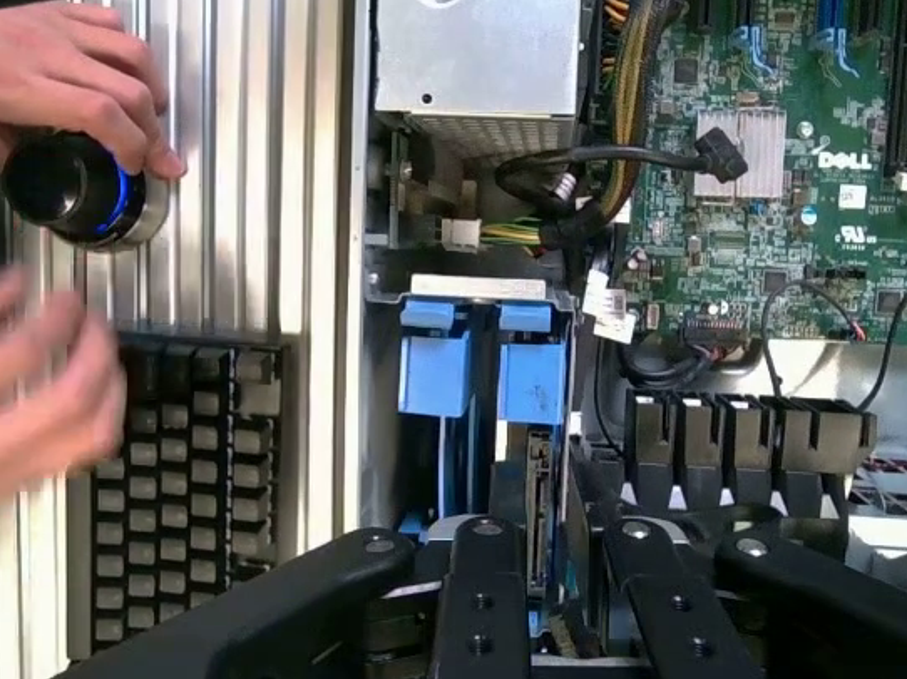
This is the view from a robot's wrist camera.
Scanning the photo bottom row first and moving up, which gets encountered earlier, the black knob or the disk?
A. the black knob
B. the disk
Answer: B.
Printed on a clear overhead transparency and flipped over, which side of the disk would the black knob show up on, right or left?
A. right
B. left
Answer: A.
If the image centre were the origin and the x-axis pointed left, would the black knob's x value be negative or positive?
A. positive
B. negative
Answer: A.
With y growing downward, would a filter keeping objects whose y is smaller than the y of the disk keep the blue carrier frames?
A. no
B. yes
Answer: B.
